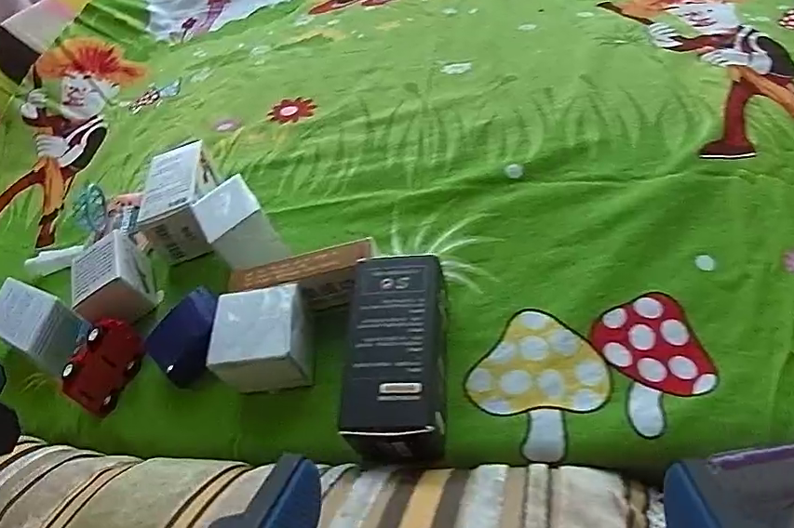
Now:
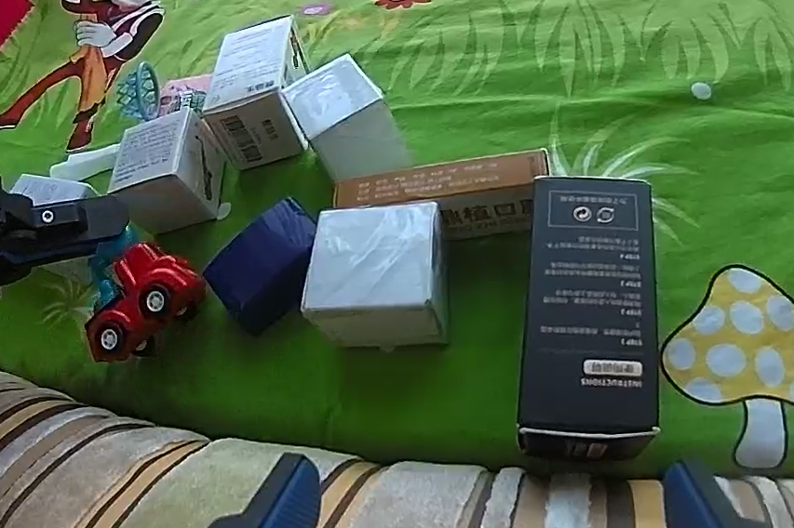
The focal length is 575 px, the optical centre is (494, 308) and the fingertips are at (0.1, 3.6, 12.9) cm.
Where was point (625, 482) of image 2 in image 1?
[424, 470]
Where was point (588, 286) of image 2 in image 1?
[387, 334]
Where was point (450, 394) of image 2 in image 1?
[313, 418]
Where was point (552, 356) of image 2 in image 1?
[360, 383]
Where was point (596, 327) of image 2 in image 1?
[390, 361]
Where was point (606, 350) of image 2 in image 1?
[396, 376]
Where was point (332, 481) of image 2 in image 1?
[215, 480]
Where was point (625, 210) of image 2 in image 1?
[416, 278]
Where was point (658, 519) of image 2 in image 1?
[434, 490]
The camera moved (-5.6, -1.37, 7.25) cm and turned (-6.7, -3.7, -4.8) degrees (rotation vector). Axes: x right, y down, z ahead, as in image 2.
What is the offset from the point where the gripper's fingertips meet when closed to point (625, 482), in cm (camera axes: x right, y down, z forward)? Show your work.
In image 1: (424, 470)
Lens distortion: small
With the camera's turn undone = (424, 470) rotated by (6.7, 3.7, 4.8) degrees = (453, 394)
Parallax in x = 453 - 625 = -172 px
Pixels from centre = 453 - 494 = -41 px
Depth = (focal length × move right - pixels from centre × move ahead) / parallax = (575 × (-5.6) - (-41) × 7.25) / (-172) = (-3220 - (-297.25)) / (-172) = -2922.75 / (-172) = 17.0 cm
Right of the camera ≈ 4.1 cm
Down from the camera ≈ 5.5 cm
Offset = (right, down, depth) - fingertips = (4.1, 5.5, 17.0) - (0.1, 3.6, 12.9) = (4.0, 1.9, 4.1) cm
Between the fingers? no
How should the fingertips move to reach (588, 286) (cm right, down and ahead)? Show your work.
In image 1: (387, 334)
Lens distortion: small
With the camera's turn undone = (387, 334) rotated by (6.7, 3.7, 4.8) degrees = (426, 259)
Parallax in x = 426 - 588 = -162 px
Pixels from centre = 426 - 494 = -68 px
Depth = (focal length × move right - pixels from centre × move ahead) / parallax = (575 × (-5.6) - (-68) × 7.25) / (-162) = (-3220 - (-493)) / (-162) = -2727 / (-162) = 16.8 cm
Right of the camera = (x - centre x) × depth / focal length = (588 - 494) × 16.8 / 575 = 2.7 cm
Down from the camera = (y - centre y) × depth / focal length = (286 - 308) × 16.8 / 575 = -0.6 cm
Offset = (right, down, depth) - fingertips = (2.7, -0.6, 16.8) - (0.1, 3.6, 12.9) = (2.6, -4.2, 3.9) cm
Between the fingers? no
